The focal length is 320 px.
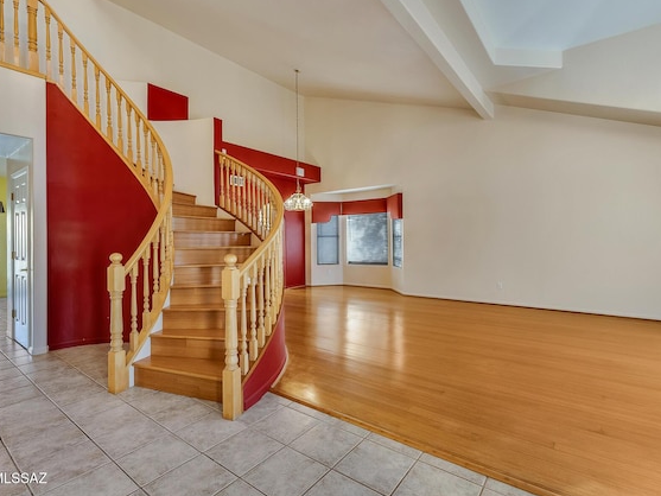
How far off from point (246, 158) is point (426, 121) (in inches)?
153

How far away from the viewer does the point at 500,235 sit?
6.19 m

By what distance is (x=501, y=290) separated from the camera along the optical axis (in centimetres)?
623

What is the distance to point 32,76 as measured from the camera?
11.4 ft

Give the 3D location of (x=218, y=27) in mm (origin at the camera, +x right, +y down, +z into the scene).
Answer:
(-1972, -3886, 5684)

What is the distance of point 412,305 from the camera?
20.5ft

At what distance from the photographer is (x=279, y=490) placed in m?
1.62

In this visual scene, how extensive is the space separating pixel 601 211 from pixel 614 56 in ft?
7.41

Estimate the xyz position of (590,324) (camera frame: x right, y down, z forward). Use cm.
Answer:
(381, 112, 484)

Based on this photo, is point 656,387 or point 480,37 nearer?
point 656,387

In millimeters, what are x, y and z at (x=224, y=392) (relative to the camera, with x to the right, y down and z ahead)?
(-736, 1003, 2245)

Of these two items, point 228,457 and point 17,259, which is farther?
point 17,259

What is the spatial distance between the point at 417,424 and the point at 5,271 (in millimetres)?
9289

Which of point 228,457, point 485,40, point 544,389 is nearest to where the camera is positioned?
point 228,457

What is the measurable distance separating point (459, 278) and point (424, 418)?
15.9 feet

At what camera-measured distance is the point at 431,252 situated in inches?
276

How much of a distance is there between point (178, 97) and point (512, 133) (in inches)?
241

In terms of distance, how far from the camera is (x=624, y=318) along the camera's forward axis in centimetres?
518

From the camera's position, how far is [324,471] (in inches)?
69.1

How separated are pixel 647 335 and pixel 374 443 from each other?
4.53 metres

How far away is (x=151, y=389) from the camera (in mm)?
2623

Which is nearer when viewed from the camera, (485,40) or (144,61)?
(485,40)

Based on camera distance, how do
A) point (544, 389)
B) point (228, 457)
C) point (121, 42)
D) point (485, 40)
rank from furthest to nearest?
point (121, 42)
point (485, 40)
point (544, 389)
point (228, 457)
